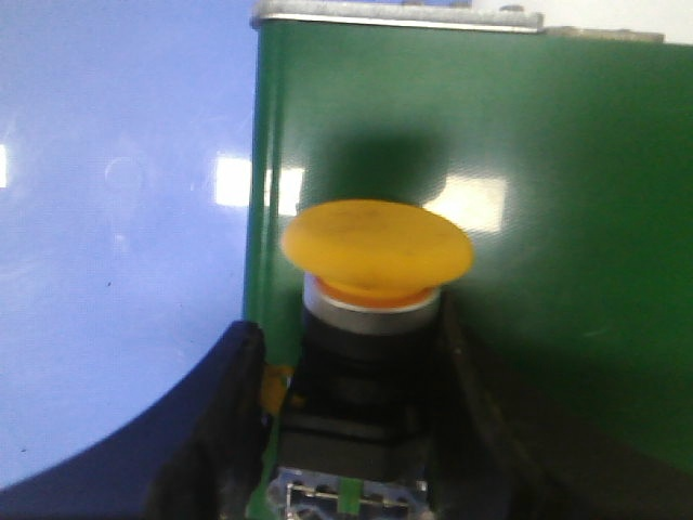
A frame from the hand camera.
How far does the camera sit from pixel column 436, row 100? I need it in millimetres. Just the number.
150

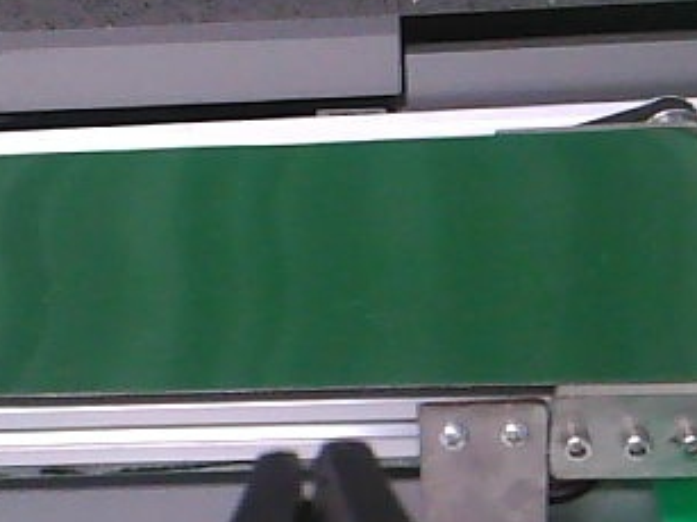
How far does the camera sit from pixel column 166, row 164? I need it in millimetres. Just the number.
411

